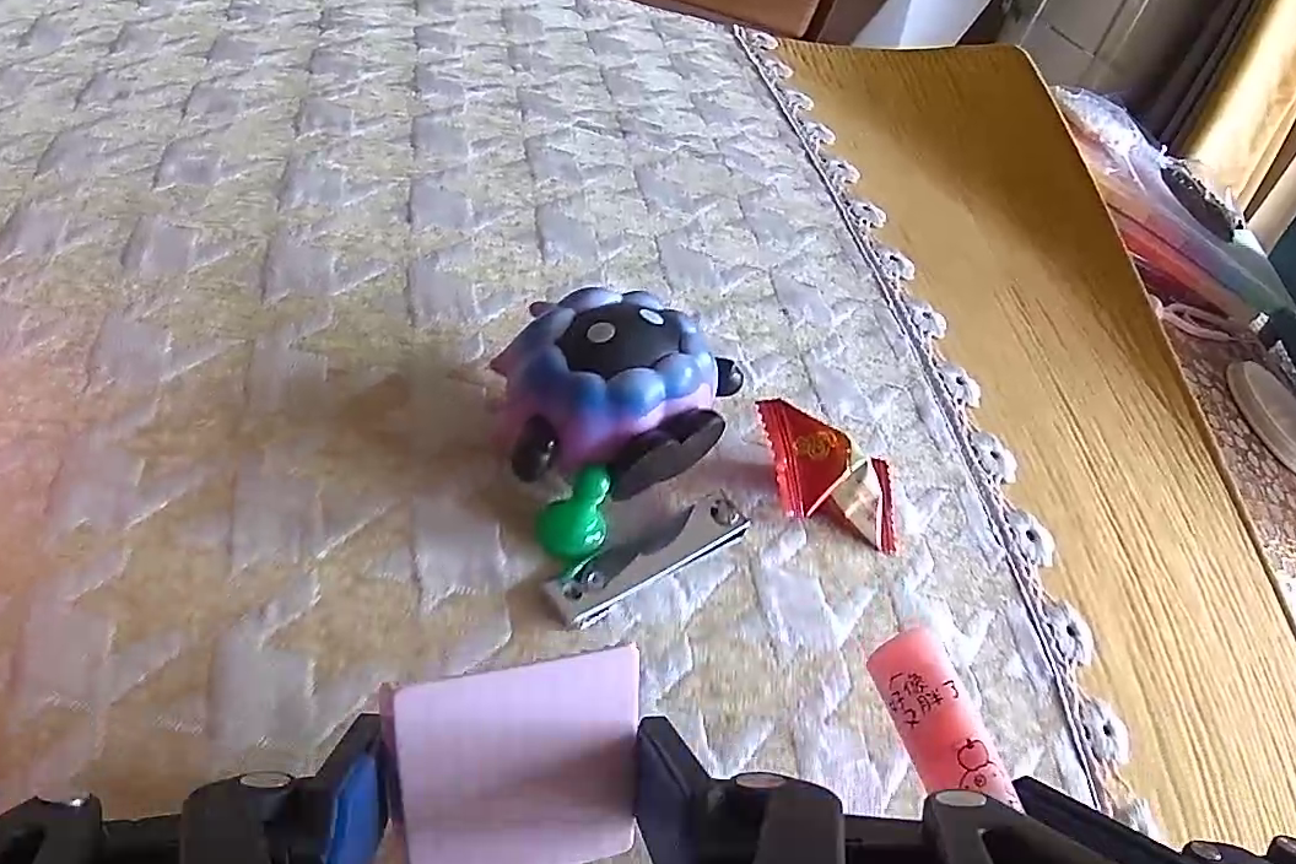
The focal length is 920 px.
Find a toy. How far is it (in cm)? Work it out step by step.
Position in the image: (614, 377)
Opposite edges: (494, 368), (714, 411)
Span in pixels = √((714 - 494)² + (411 - 368)²) = 224 px
True span ≈ 5.3 cm
Distance from the camera = focal length × true span / span in pixels = 920 × 5.3 / 224 = 21.8 cm
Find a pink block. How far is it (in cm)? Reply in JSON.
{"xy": [518, 765], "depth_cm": 13.4}
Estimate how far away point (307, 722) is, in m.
0.182
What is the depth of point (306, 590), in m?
0.200
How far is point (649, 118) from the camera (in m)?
0.370
